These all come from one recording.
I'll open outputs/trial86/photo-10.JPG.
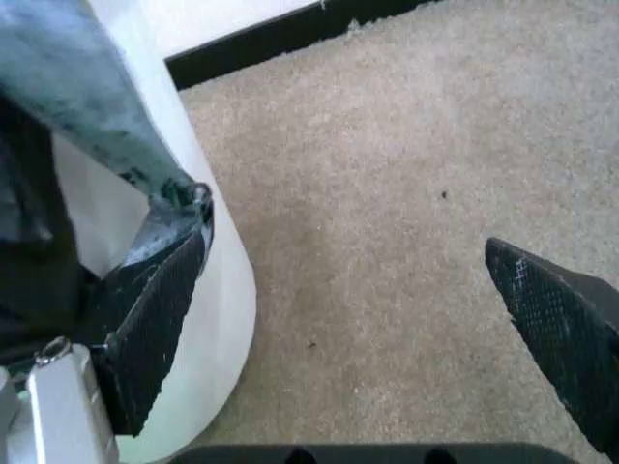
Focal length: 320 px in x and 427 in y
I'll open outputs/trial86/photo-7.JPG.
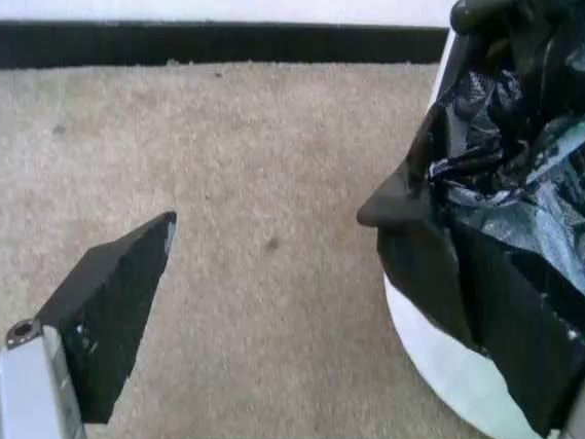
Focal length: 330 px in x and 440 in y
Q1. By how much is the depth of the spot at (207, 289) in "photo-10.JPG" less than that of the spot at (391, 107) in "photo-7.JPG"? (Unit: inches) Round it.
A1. 12in

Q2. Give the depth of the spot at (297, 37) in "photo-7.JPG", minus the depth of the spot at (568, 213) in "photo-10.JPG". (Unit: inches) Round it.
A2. 10in

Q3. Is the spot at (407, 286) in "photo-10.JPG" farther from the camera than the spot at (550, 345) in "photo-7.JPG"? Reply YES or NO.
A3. YES

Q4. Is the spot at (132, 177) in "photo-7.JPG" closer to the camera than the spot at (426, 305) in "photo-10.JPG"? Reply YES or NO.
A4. NO

